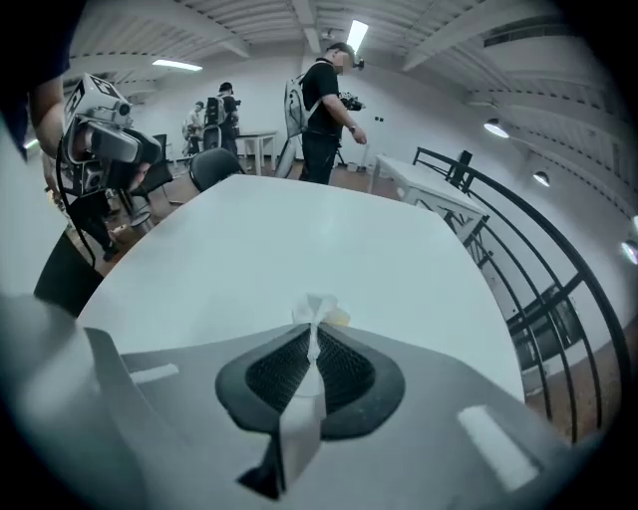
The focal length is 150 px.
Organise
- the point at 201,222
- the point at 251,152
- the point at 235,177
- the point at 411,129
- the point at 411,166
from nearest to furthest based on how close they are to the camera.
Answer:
the point at 201,222 < the point at 235,177 < the point at 411,166 < the point at 411,129 < the point at 251,152

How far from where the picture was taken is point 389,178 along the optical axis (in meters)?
3.199

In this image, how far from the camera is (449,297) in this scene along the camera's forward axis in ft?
0.508

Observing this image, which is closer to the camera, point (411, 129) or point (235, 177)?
point (235, 177)

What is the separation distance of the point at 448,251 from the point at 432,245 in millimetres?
36

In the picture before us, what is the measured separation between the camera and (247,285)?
0.487ft

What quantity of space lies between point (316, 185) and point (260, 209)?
167 millimetres

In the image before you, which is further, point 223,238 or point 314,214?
point 314,214

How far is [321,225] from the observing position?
239 mm

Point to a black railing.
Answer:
(543, 270)

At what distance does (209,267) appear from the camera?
15.7 centimetres

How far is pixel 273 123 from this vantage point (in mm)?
2800

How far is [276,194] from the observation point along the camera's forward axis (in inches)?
11.90

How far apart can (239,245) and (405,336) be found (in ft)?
0.720

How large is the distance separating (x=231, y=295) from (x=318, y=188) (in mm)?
299

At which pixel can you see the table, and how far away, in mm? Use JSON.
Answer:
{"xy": [300, 248], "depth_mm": 197}

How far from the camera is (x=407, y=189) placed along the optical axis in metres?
0.614

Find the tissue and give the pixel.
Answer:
[317,311]

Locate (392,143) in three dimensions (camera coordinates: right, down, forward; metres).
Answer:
(1.738, -2.482, 2.862)

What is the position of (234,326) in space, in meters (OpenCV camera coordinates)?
(-0.075, 0.069, 0.117)
